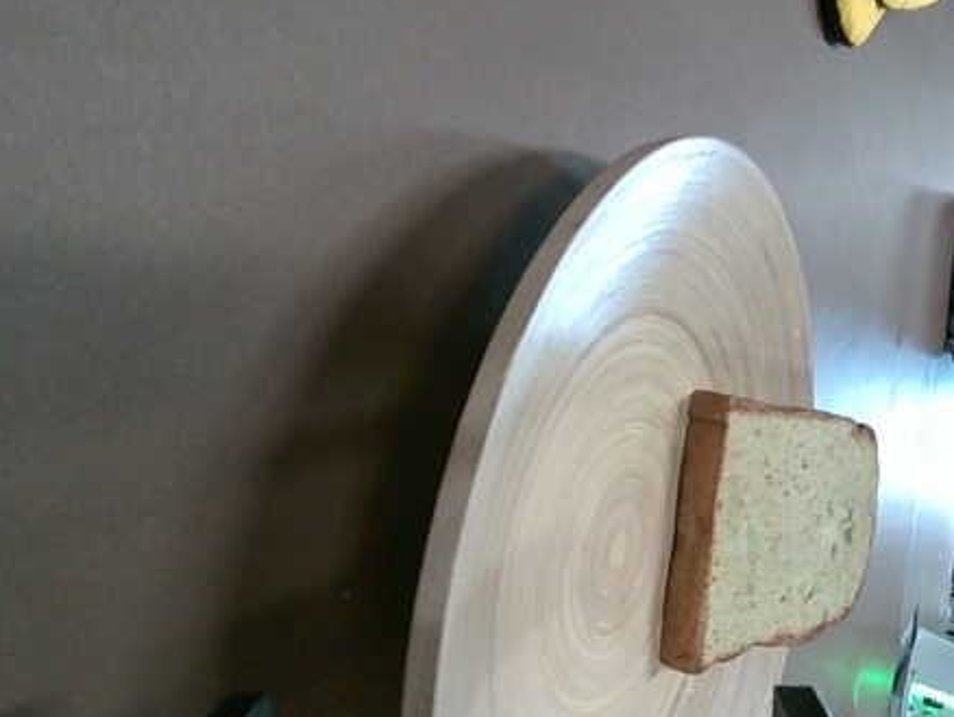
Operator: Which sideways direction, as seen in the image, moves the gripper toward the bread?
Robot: Right.
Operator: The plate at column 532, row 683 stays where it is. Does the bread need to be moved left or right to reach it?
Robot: Left.
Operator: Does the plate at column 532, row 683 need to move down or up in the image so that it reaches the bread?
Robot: Up.
